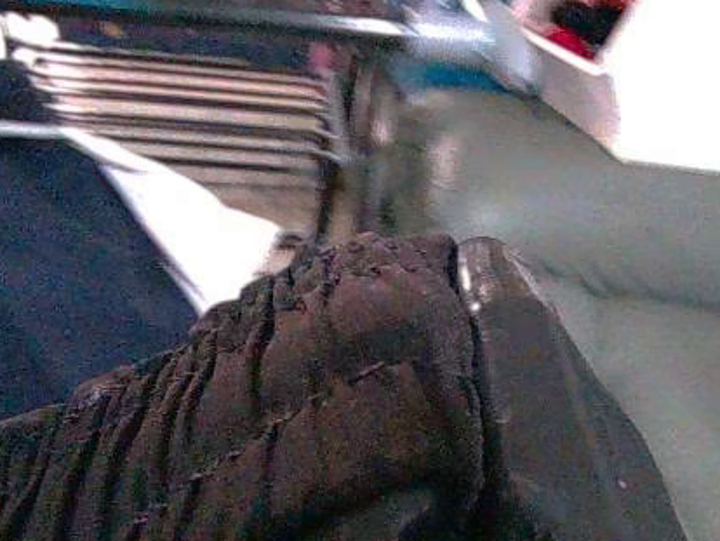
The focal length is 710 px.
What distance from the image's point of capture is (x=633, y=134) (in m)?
0.89

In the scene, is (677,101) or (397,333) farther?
(677,101)

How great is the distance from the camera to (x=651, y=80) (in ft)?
2.77

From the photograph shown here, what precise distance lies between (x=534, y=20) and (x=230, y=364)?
43.62 inches

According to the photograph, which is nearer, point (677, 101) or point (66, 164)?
point (66, 164)

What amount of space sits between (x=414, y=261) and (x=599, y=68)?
862mm

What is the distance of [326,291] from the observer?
0.07 meters

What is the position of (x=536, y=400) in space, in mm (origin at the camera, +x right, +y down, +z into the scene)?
(16, 12, 64)

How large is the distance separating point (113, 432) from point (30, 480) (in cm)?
1.2

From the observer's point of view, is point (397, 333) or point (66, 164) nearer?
point (397, 333)

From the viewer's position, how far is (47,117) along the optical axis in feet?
1.18

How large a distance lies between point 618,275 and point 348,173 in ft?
1.23

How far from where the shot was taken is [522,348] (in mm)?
68

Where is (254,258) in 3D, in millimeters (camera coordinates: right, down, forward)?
(-78, -10, 524)

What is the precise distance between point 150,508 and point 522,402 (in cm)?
4.0

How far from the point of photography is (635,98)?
857 mm

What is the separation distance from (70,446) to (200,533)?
31 millimetres

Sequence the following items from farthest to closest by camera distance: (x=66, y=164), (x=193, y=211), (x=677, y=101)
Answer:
1. (x=677, y=101)
2. (x=193, y=211)
3. (x=66, y=164)

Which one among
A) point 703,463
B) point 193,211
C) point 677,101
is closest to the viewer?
point 193,211

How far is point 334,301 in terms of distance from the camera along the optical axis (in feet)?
0.24

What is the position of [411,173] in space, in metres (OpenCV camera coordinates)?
(0.072, -0.136, 0.967)

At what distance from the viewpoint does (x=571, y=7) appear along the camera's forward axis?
1.02 metres

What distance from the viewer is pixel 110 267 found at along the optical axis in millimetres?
378
